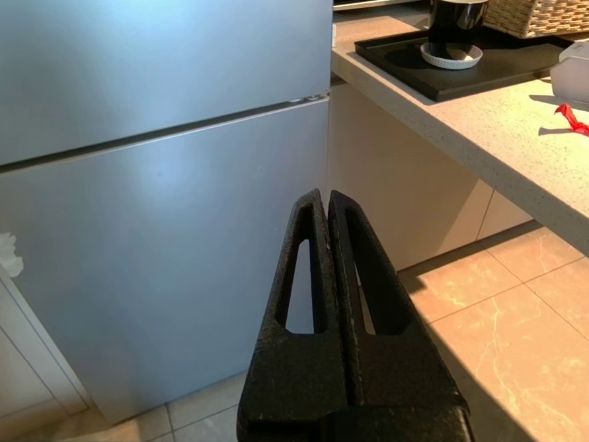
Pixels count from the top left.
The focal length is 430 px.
The spot at pixel (5,345) — depth? Roughly is fine. -> about 92 cm
Which is closer to the camera if you compare the spot at pixel (518,141) and the spot at pixel (301,108)? -> the spot at pixel (518,141)
Please report the distance between the lens and the spot at pixel (532,240). Roughly is fine. -> about 158 cm
how far between the spot at pixel (66,66) and the spot at pixel (301,108)
Roughly is fine. -> about 38 cm
Tell me the distance between the camera and the spot at pixel (443,15). Roughly is fine. -> about 70 cm
Give an estimate of the distance between the spot at pixel (443,15) and the spot at pixel (232,30). Roughly is fine. -> about 34 cm
How much is the distance from the spot at pixel (532,240) to the spot at pixel (518,141)? Roughly is fine. -> about 119 cm
